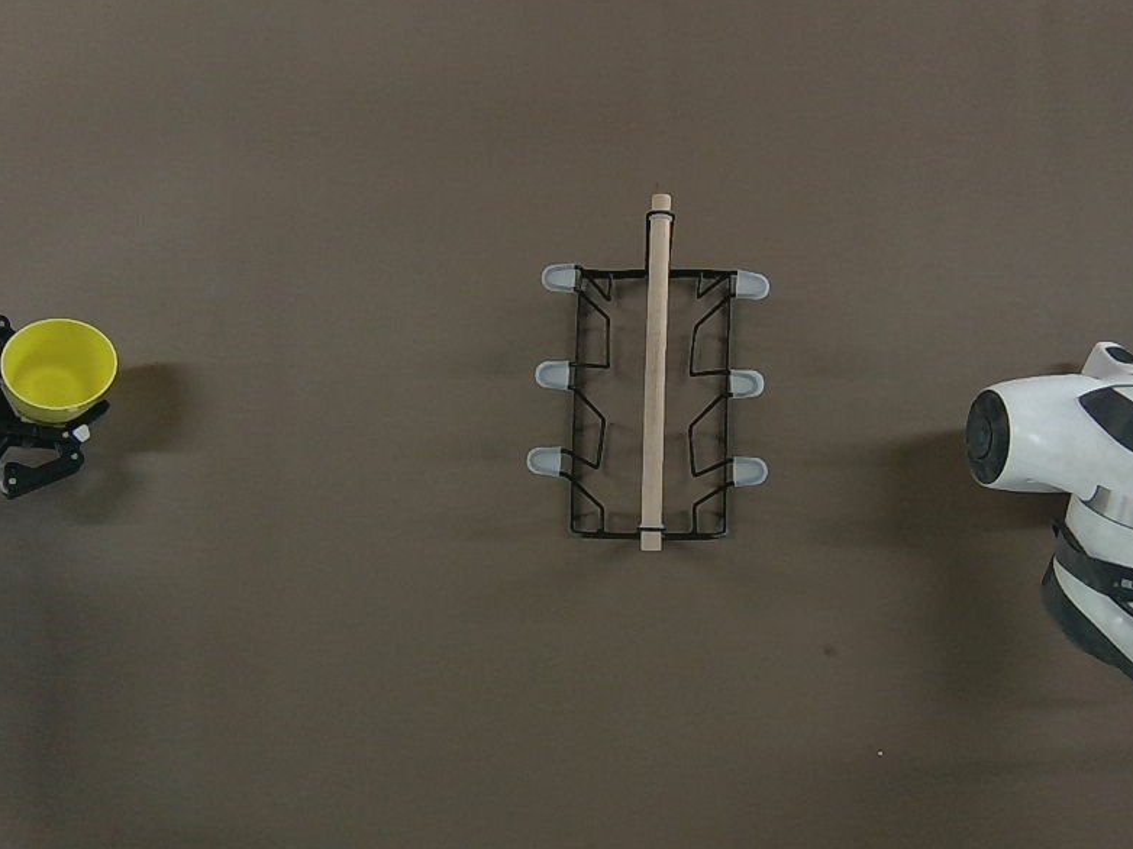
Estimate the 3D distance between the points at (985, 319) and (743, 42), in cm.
32.8
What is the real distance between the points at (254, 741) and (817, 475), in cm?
51.9
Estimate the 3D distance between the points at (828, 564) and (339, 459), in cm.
42.7
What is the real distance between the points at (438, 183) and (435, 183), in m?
0.003
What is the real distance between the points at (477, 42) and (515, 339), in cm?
27.1
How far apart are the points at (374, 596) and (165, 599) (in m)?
0.17
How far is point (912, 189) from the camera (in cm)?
88.1
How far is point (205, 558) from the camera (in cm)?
83.9
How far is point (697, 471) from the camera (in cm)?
84.6
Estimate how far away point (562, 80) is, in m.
0.89
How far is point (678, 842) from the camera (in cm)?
81.4
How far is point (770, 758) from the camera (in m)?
0.82
